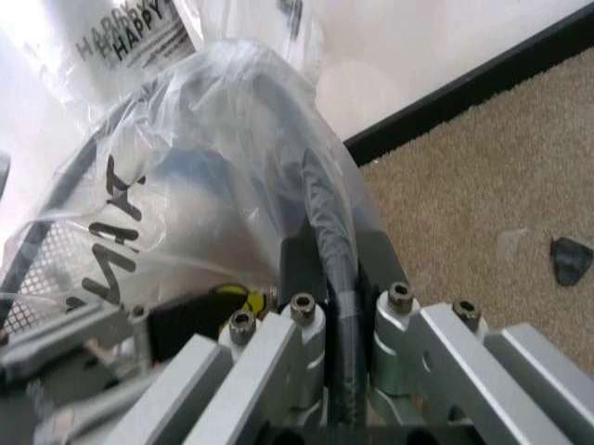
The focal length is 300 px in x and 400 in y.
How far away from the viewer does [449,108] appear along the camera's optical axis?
43.9 centimetres

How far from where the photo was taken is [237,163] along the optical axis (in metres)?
0.145

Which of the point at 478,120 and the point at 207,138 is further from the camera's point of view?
the point at 478,120

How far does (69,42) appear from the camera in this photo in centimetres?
31.3

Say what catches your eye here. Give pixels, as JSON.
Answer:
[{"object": "bag", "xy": [213, 158]}]

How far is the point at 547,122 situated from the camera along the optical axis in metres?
0.386

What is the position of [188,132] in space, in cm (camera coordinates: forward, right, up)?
(14.7, -5.1, 3.4)

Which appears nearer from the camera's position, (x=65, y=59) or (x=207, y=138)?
(x=207, y=138)

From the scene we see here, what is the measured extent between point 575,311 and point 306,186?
349 millimetres

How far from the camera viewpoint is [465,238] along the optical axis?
383 millimetres

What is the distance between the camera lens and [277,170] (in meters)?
0.133

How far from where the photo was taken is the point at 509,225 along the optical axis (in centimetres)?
36.5

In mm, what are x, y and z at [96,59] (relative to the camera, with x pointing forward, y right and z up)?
(325, -215, 134)

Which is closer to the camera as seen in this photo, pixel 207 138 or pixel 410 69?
pixel 207 138

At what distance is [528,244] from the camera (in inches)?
13.71

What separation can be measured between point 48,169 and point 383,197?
516 mm

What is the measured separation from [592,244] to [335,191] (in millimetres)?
369

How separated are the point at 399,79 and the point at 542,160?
0.193 metres
